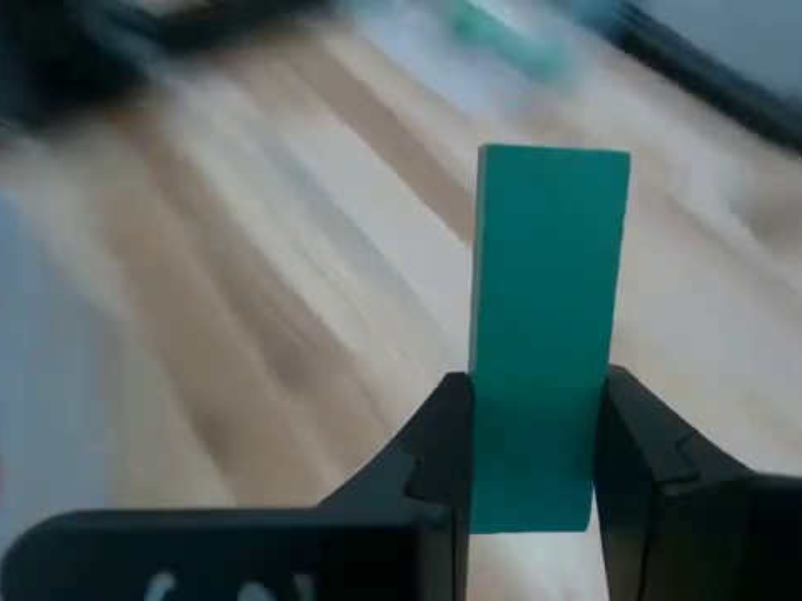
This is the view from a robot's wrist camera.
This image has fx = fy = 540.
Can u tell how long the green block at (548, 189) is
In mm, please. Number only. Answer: 66
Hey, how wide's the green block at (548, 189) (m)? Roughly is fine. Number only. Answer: 0.02
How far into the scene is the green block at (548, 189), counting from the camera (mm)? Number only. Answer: 88
